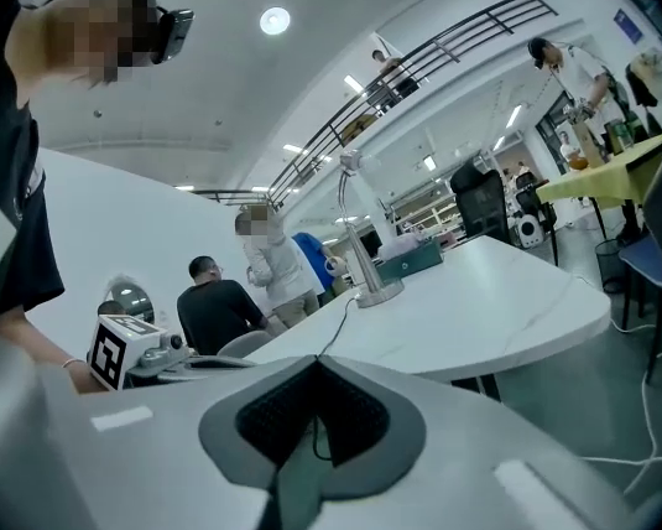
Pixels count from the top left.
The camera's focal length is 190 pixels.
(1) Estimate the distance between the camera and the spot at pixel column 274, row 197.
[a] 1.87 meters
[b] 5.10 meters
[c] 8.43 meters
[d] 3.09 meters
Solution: b
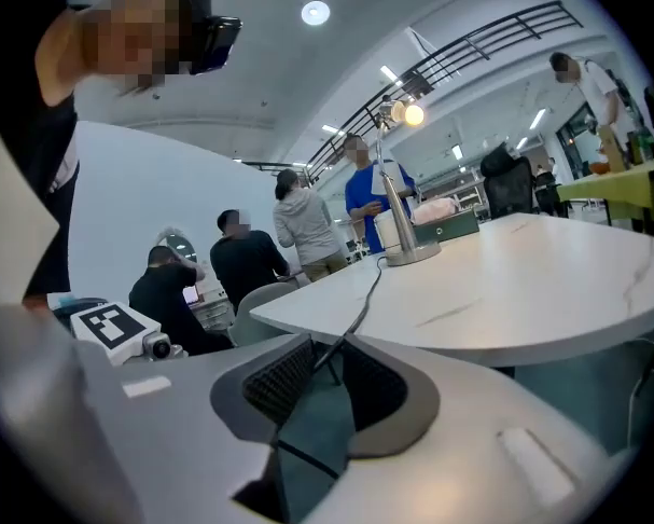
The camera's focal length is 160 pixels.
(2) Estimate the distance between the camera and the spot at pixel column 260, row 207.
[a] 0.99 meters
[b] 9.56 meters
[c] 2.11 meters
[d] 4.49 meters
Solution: c
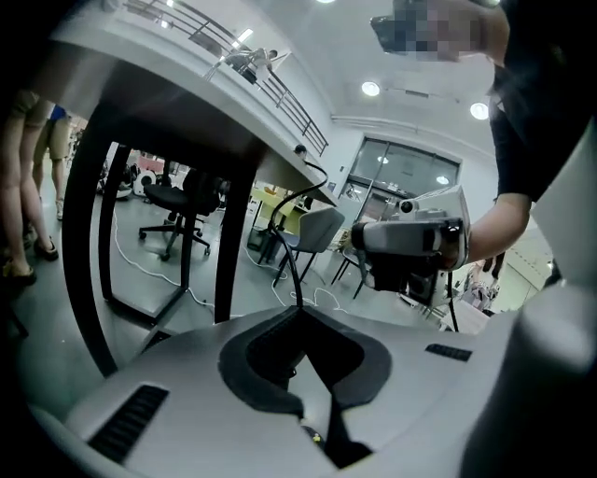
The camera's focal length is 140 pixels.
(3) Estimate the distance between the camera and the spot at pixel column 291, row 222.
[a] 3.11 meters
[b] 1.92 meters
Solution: b
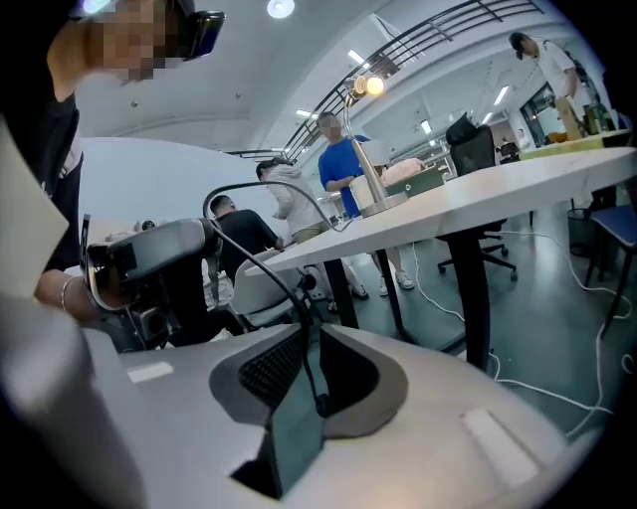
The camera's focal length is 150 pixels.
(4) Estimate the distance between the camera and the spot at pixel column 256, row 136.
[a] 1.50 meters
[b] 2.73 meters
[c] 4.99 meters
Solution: c
